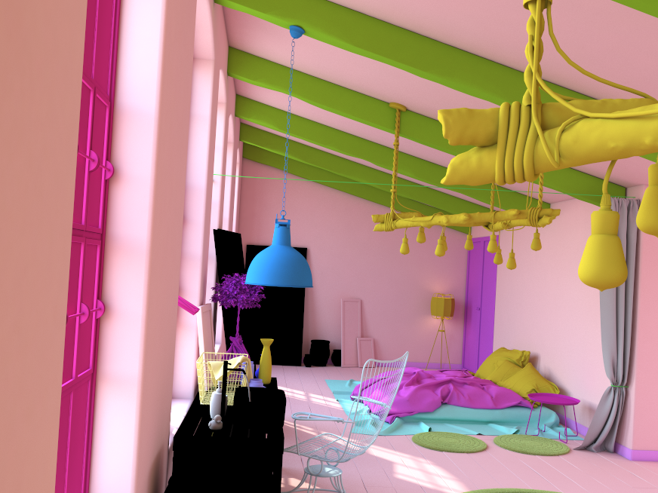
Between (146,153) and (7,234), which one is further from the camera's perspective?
(146,153)

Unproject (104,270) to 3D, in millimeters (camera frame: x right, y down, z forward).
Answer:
(-980, 107, 2918)

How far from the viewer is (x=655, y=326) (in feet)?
23.4

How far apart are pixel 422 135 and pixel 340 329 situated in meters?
6.29

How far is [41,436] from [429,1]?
397cm

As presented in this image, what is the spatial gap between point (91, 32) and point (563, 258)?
7612mm

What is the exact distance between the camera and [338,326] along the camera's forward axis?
12.8m

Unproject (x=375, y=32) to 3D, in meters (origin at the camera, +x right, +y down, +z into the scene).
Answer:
(0.36, -1.65, 5.17)

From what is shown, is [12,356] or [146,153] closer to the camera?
[12,356]

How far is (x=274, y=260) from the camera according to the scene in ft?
16.1

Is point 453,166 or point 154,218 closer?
point 453,166

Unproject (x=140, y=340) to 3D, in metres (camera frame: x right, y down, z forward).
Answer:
(-0.82, 0.41, 2.92)

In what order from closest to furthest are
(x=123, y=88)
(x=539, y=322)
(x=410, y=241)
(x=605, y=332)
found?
(x=123, y=88) → (x=605, y=332) → (x=539, y=322) → (x=410, y=241)

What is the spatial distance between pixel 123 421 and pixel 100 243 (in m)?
0.78

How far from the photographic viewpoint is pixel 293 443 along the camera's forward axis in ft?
22.8

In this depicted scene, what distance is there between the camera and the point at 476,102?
249 inches

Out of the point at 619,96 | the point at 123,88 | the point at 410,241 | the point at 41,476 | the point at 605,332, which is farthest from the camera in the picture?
the point at 410,241

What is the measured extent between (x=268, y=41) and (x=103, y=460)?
15.4 ft

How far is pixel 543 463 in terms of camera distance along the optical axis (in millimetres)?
6758

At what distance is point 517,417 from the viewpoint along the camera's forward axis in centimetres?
841

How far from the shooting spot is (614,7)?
3.94m

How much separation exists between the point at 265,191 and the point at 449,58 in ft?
25.7

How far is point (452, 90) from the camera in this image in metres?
6.21
